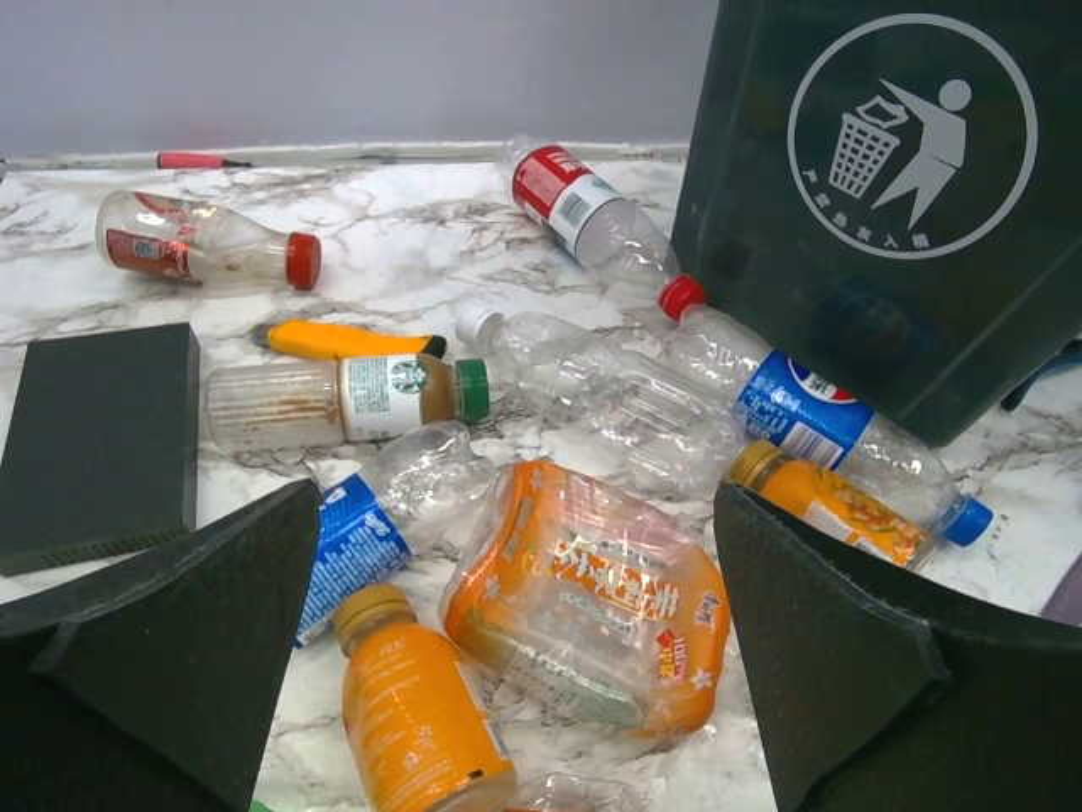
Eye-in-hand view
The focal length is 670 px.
Splitting the image with a vertical line between the orange bottle at pixel <430, 753> and the red-labelled bottle at pixel <186, 241>, is the orange bottle at pixel <430, 753> in the right or left part?
A: right B: left
A: right

If a portrait-mode effect kept the foreground crisp and blurred the background, which of the orange bottle at pixel <430, 753> or the red-labelled bottle at pixel <186, 241> would end up sharper?
A: the red-labelled bottle B: the orange bottle
B: the orange bottle

Which way should a virtual pan shift the view, left or right, so that the red-labelled bottle at pixel <186, 241> drifts toward the edge?
A: right B: left
A: right

A shout from the camera bounces off each object. Which of the red-labelled bottle at pixel <186, 241> or the orange bottle at pixel <430, 753> sends its echo back slower?
A: the red-labelled bottle B: the orange bottle
A: the red-labelled bottle

